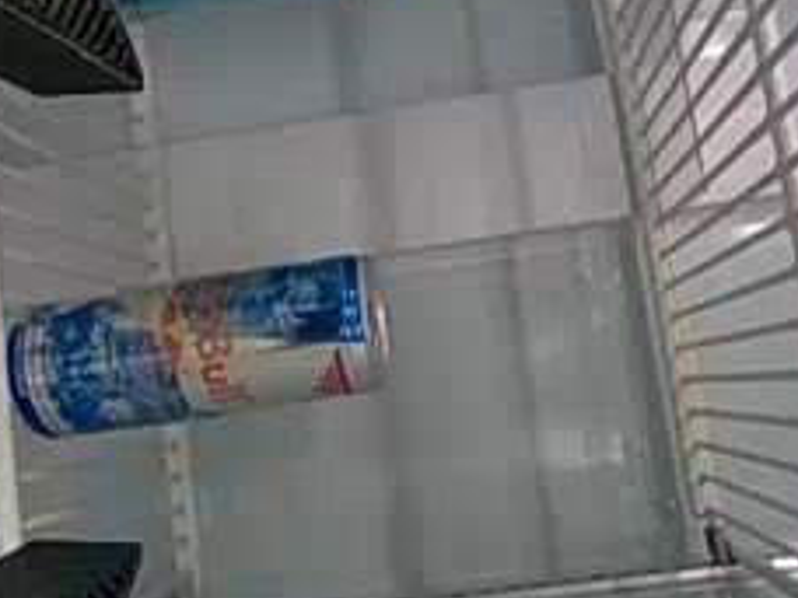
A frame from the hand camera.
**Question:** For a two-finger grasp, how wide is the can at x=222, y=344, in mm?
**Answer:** approximately 51 mm

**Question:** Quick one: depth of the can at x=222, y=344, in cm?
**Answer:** approximately 26 cm

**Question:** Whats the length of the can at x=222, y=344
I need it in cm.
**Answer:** approximately 13 cm

